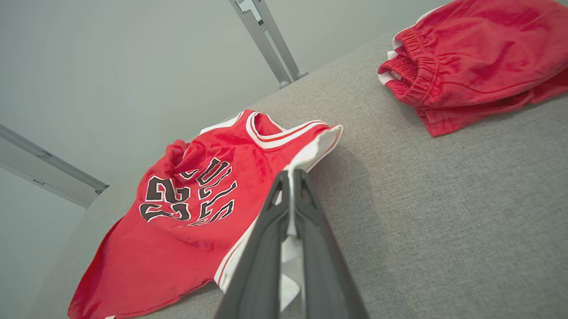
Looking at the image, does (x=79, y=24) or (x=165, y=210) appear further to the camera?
(x=79, y=24)

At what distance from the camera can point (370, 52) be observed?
1.172ft

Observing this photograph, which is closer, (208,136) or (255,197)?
(255,197)

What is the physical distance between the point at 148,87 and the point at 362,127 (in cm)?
74.4

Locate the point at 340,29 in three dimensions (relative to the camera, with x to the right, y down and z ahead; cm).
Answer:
(16.9, -37.9, 63.7)

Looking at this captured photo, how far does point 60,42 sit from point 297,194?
0.915 meters

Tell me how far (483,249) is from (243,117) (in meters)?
0.327

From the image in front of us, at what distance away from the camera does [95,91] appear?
28.24 inches

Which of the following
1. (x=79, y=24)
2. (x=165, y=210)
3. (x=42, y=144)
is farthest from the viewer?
(x=42, y=144)

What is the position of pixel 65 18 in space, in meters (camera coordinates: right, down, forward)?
(-0.603, -0.390, 0.568)

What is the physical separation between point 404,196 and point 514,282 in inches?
3.32

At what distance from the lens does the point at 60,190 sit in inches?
34.18

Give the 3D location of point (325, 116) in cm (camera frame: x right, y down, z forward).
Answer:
(5.8, -5.7, 29.6)

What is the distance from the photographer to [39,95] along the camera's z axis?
0.706 metres

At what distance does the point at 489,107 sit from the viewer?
0.181 metres

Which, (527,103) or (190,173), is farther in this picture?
(190,173)

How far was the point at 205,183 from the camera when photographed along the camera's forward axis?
0.324 metres

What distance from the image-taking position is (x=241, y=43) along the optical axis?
2.133 feet

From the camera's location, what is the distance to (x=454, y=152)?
0.186m

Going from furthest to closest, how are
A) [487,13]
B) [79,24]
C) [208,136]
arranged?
[79,24], [208,136], [487,13]

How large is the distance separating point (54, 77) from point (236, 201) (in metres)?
0.853

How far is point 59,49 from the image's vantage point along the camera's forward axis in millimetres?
617

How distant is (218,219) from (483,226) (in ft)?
0.825
